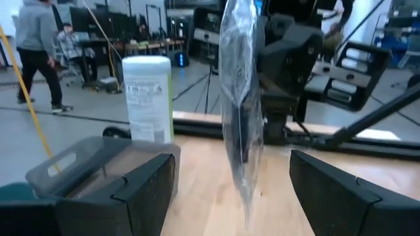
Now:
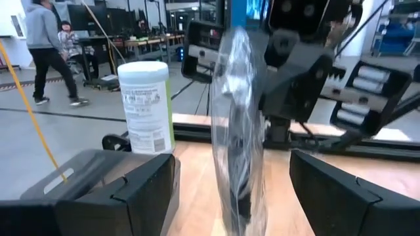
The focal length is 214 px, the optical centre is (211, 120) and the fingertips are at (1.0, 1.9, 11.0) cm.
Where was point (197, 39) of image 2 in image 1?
[203, 23]
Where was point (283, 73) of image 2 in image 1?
[279, 46]
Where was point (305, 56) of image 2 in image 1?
[298, 34]
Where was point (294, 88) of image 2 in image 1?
[288, 64]
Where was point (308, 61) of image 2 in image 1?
[301, 39]
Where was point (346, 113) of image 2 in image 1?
[336, 92]
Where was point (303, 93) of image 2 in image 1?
[296, 72]
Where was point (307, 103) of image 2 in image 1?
[300, 77]
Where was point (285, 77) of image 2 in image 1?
[281, 48]
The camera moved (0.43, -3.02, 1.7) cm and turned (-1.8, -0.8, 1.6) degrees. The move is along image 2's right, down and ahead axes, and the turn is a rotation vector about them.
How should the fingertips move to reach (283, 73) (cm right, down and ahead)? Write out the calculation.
In image 1: (279, 46)
Lens distortion: small
Without the rotation = (279, 46) rotated by (1.8, 0.8, -1.6) degrees = (281, 36)
Shift in y = 36 - 73 = -37 px
Pixels from centre = 36 - 120 = -84 px
Depth = (focal length * move down - pixels from centre * move ahead) / shift = (214 * (-3.02) - (-84) * 1.7) / (-37) = (-646.28 - (-142.8)) / (-37) = -503.48 / (-37) = 13.6 cm
Right of the camera = (x - centre x) * depth / focal length = (283 - 211) * 13.6 / 214 = 4.6 cm
Down from the camera = (y - centre y) * depth / focal length = (73 - 120) * 13.6 / 214 = -3.0 cm
Offset = (right, down, depth) - fingertips = (4.6, -3.0, 13.6) - (1.0, 1.9, 11.0) = (3.6, -4.9, 2.6) cm
Is that point where the fingertips would close? no
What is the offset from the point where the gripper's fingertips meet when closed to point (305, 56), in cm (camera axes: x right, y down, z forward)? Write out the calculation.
In image 1: (298, 34)
Lens distortion: small
Without the rotation = (298, 34) rotated by (1.8, 0.8, -1.6) degrees = (300, 23)
Shift in y = 23 - 56 = -33 px
Pixels from centre = 23 - 120 = -97 px
Depth = (focal length * move down - pixels from centre * move ahead) / shift = (214 * (-3.02) - (-97) * 1.7) / (-33) = (-646.28 - (-164.9)) / (-33) = -481.38 / (-33) = 14.6 cm
Right of the camera = (x - centre x) * depth / focal length = (305 - 211) * 14.6 / 214 = 6.4 cm
Down from the camera = (y - centre y) * depth / focal length = (56 - 120) * 14.6 / 214 = -4.4 cm
Offset = (right, down, depth) - fingertips = (6.4, -4.4, 14.6) - (1.0, 1.9, 11.0) = (5.4, -6.3, 3.6) cm
Is that point where the fingertips would close? no
